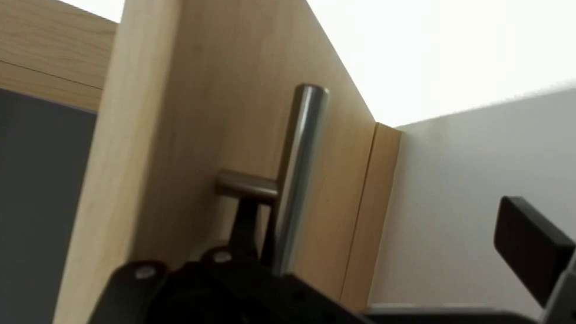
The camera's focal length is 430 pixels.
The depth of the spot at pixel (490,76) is 47.4 cm.
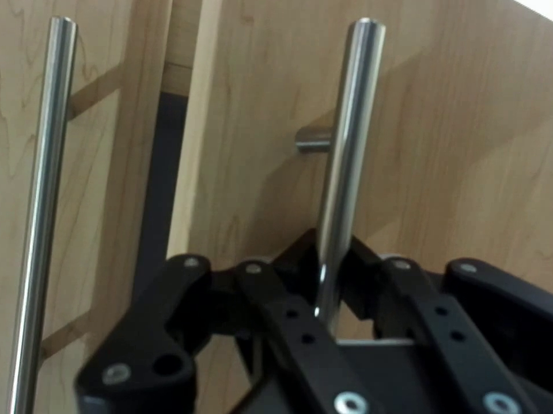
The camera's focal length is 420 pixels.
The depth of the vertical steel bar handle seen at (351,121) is 13.5 cm.
